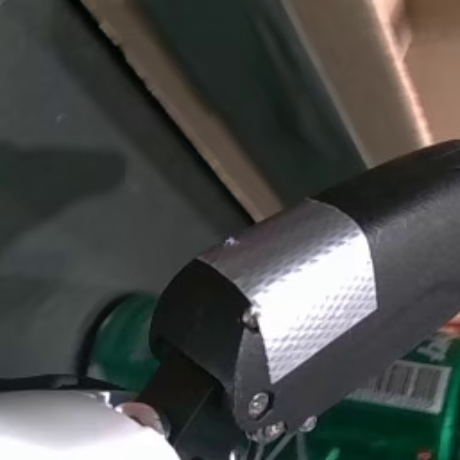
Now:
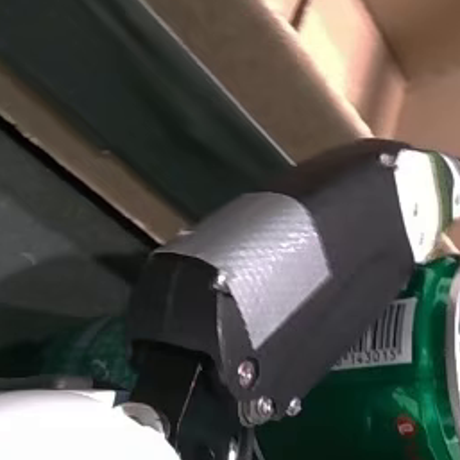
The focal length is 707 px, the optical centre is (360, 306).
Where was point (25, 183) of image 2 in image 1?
[139, 125]
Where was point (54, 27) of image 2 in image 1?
[221, 34]
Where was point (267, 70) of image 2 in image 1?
[378, 102]
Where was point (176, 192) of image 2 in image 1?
[259, 153]
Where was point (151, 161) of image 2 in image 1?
[250, 131]
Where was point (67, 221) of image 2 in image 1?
[162, 157]
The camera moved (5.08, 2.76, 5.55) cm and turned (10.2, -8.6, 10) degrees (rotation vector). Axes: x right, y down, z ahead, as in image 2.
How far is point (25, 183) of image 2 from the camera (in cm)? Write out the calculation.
In image 1: (139, 125)
Lens distortion: small
Without the rotation = (139, 125) rotated by (-10.2, 8.6, -10) degrees = (239, 288)
Shift in x = 239 - 25 = 214 px
Pixels from centre = 239 - 360 = -121 px
Depth = (focal length * move right - pixels from centre * move ahead) / shift = (707 * 5.08 - (-121) * 5.55) / 214 = (3591.56 - (-671.55)) / 214 = 4263.11 / 214 = 19.9 cm
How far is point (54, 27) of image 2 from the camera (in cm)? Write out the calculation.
In image 1: (221, 34)
Lens distortion: small
Without the rotation = (221, 34) rotated by (-10.2, 8.6, -10) degrees = (301, 191)
Shift in x = 301 - 54 = 247 px
Pixels from centre = 301 - 360 = -59 px
Depth = (focal length * move right - pixels from centre * move ahead) / shift = (707 * 5.08 - (-59) * 5.55) / 247 = (3591.56 - (-327.45)) / 247 = 3919.01 / 247 = 15.9 cm
